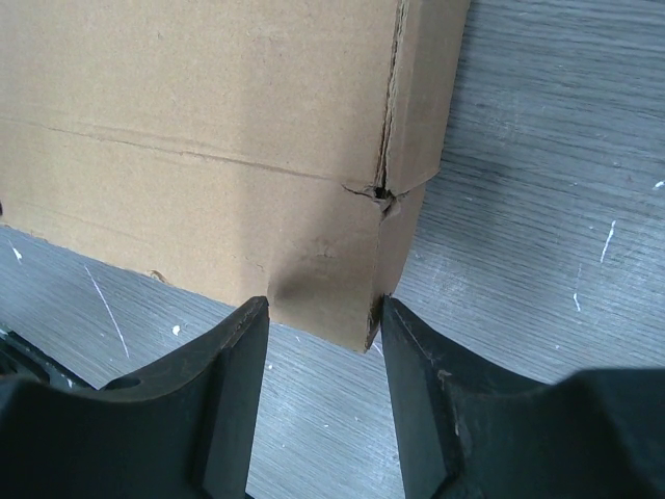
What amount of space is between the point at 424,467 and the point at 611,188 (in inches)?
4.91

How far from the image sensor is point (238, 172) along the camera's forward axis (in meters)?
0.14

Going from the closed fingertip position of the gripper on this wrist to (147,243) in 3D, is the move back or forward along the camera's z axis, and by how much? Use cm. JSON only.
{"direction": "forward", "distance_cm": 2.6}

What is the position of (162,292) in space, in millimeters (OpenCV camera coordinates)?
(-113, 26, 280)

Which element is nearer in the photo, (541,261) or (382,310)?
(382,310)

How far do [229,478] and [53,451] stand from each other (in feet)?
0.20

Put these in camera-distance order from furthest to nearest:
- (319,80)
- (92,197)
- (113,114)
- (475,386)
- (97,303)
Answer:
(97,303) > (92,197) > (113,114) > (319,80) > (475,386)

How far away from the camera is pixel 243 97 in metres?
0.13

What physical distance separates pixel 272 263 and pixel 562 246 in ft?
0.37

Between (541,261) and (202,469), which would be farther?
(541,261)

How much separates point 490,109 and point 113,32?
0.480 ft

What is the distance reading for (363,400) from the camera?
22.9 centimetres

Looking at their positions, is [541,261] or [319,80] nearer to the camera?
[319,80]

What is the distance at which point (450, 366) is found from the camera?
8.2cm

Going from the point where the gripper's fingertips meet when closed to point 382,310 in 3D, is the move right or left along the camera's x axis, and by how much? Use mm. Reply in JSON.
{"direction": "right", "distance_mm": 22}

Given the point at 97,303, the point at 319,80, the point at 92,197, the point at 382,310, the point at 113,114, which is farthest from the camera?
the point at 97,303

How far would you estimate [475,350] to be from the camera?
189 millimetres

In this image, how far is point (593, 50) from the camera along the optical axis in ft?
0.45

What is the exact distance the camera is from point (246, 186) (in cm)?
14.2

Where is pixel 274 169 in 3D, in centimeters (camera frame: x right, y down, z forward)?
(-1.7, -2.8, 13.5)

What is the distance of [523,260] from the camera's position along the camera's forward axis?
0.17m

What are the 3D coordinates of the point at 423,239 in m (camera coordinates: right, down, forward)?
(0.044, -0.007, 0.184)

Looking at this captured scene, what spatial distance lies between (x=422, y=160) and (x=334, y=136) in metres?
0.04

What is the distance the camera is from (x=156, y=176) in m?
0.16

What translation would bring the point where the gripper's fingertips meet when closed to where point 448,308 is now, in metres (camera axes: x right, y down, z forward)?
(0.058, 0.007, 0.040)

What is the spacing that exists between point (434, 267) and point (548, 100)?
8.0cm

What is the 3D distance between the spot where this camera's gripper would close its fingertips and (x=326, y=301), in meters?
0.007
